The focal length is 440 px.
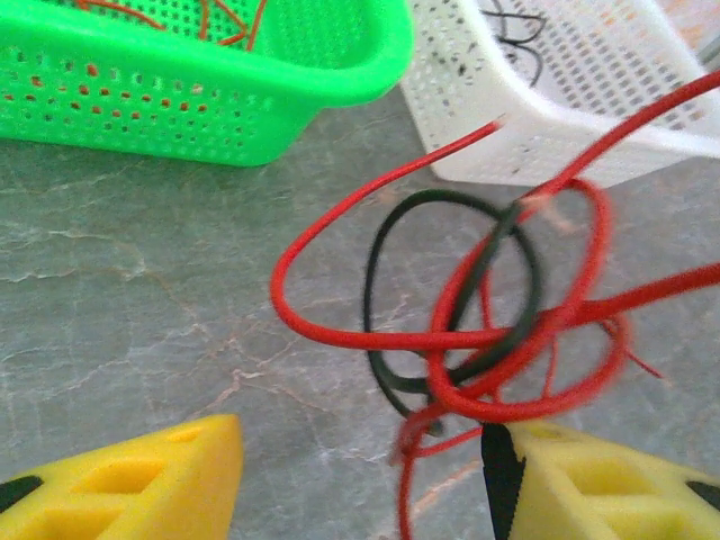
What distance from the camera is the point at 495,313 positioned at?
0.29m

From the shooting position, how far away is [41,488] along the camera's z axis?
0.06 metres

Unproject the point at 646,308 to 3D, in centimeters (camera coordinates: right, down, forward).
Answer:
(24.0, 3.1, 36.1)

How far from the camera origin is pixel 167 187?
22.7 centimetres

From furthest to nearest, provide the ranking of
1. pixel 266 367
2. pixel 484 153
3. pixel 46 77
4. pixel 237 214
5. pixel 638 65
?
pixel 638 65 > pixel 484 153 > pixel 237 214 > pixel 266 367 > pixel 46 77

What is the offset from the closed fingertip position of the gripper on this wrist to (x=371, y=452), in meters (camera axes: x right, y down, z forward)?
(0.007, 0.052, 0.117)

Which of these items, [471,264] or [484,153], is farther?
[484,153]

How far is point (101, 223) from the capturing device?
20.5 centimetres

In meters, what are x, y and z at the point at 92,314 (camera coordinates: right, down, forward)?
(-0.111, 0.018, 0.186)

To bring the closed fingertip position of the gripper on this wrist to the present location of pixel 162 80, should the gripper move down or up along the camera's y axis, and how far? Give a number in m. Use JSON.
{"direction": "up", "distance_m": 0.107}

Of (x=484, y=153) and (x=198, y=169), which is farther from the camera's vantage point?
(x=484, y=153)

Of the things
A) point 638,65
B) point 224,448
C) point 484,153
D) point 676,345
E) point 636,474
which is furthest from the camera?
point 638,65

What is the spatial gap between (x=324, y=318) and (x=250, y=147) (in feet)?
0.31

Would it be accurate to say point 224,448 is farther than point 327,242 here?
No

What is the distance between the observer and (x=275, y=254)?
0.777 feet

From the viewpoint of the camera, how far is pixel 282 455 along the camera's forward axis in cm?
19.3

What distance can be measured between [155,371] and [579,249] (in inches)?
12.76

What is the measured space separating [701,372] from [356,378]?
0.31m

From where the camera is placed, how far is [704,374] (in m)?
0.35

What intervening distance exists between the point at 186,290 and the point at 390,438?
122 millimetres

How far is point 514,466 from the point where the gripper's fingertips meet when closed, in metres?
0.03

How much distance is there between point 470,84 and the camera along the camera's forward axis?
250mm

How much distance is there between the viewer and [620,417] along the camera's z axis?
0.29 metres

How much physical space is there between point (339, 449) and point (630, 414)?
0.21m

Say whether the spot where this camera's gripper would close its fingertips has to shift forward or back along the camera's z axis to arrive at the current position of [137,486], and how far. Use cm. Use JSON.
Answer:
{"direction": "back", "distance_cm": 2.0}

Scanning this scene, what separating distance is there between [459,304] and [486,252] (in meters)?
0.01

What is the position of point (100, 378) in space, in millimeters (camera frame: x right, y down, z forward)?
(-102, 43, 177)
